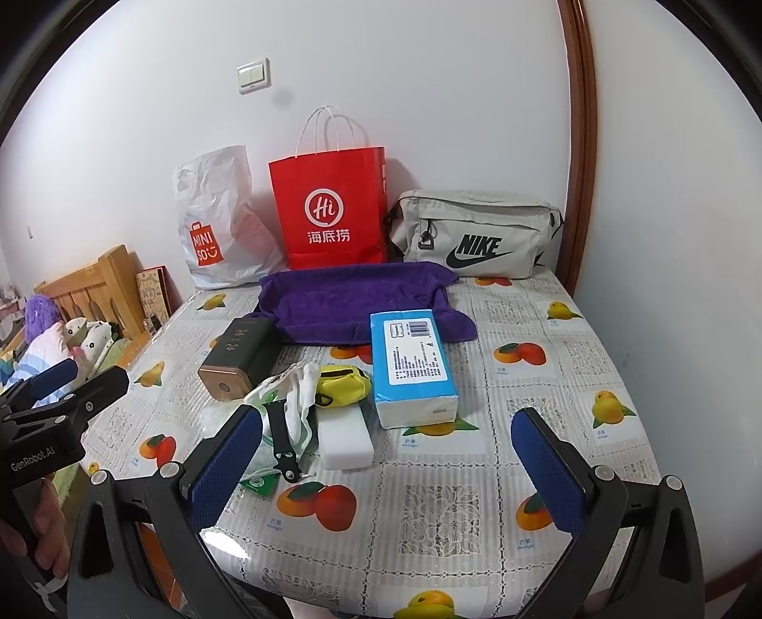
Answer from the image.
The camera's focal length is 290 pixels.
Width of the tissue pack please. 86mm
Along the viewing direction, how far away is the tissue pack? 342mm
